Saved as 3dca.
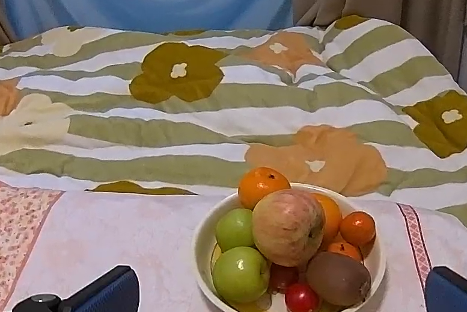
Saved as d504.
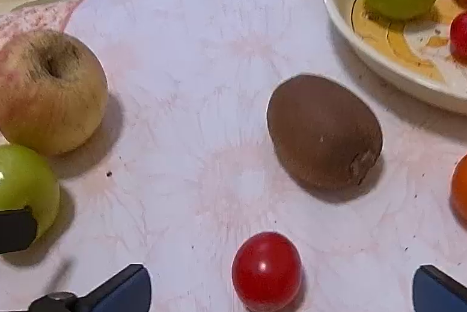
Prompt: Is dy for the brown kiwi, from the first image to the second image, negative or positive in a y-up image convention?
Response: positive

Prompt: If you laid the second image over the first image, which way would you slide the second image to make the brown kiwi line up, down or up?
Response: down

